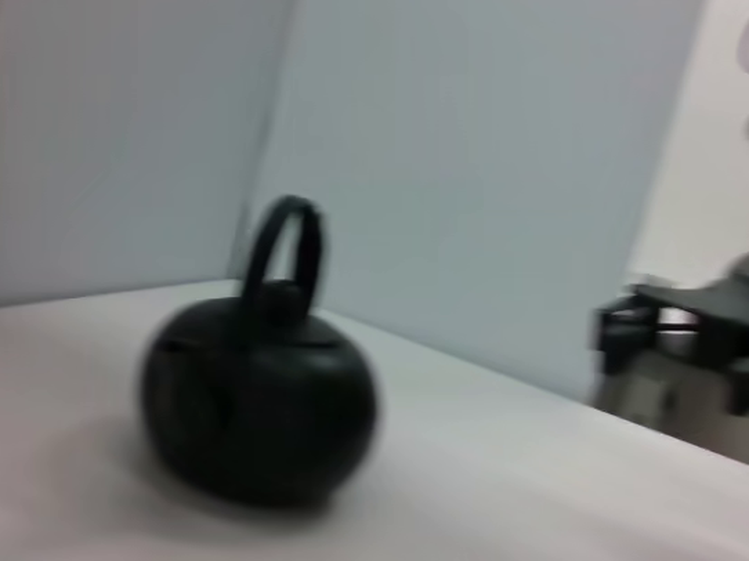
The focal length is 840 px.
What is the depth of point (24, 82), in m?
0.614
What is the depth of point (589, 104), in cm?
80.6
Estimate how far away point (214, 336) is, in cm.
42.6
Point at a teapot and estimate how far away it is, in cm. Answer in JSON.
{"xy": [259, 402], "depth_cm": 41.1}
